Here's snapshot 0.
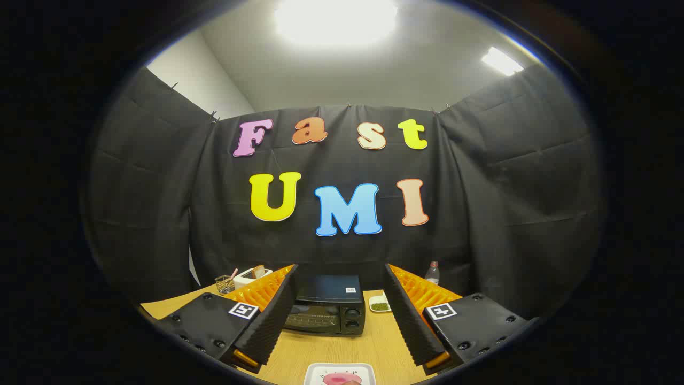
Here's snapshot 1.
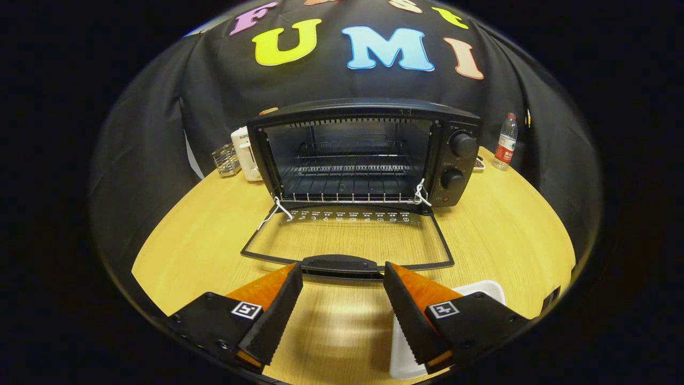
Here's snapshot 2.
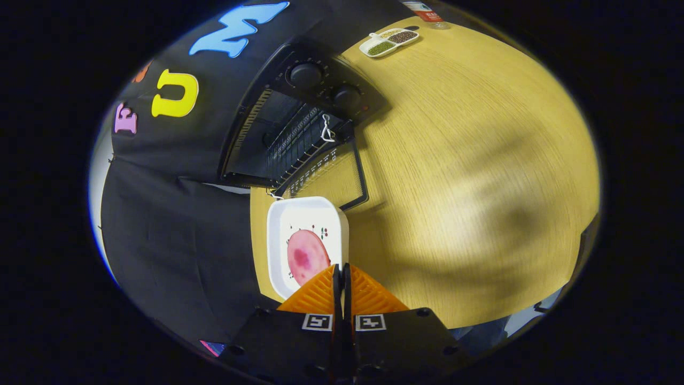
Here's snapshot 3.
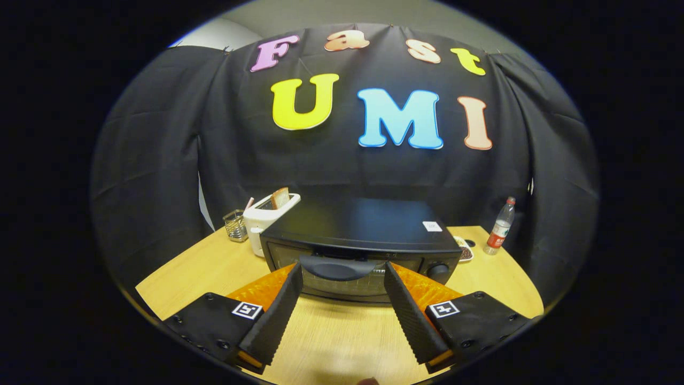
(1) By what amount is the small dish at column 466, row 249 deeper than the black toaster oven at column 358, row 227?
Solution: 125 millimetres
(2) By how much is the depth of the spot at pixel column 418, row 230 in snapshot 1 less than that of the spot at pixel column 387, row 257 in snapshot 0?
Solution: 594 millimetres
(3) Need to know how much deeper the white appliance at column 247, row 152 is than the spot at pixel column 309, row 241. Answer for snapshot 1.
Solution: 92 millimetres
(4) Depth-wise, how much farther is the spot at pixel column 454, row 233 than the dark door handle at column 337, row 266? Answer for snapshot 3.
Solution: 337 millimetres
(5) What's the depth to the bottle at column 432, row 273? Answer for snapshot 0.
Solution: 546 millimetres
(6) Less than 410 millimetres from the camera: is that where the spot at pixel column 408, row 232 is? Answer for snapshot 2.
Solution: yes
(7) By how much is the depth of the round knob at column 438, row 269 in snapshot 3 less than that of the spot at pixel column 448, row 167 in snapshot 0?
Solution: 711 millimetres
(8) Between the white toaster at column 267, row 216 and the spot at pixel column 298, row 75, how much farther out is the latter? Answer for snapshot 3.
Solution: 270 millimetres
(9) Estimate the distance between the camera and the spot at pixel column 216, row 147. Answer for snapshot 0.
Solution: 889 millimetres
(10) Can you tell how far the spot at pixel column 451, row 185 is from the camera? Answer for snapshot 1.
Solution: 215 millimetres
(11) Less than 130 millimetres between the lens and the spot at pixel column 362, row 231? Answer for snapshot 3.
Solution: no
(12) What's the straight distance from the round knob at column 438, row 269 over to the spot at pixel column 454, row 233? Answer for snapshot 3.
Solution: 421 millimetres
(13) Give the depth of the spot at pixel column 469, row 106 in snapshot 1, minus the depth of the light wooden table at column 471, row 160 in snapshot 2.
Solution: 362 millimetres
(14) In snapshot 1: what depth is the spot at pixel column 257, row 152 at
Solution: 212 millimetres
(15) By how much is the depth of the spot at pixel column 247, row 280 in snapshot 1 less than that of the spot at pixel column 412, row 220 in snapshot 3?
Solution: 130 millimetres
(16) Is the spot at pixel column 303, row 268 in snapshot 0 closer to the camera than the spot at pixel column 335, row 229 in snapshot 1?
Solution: no
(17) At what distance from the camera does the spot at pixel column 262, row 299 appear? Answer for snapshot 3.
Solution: 77 millimetres
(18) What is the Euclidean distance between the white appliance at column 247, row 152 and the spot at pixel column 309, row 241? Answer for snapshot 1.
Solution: 264 millimetres
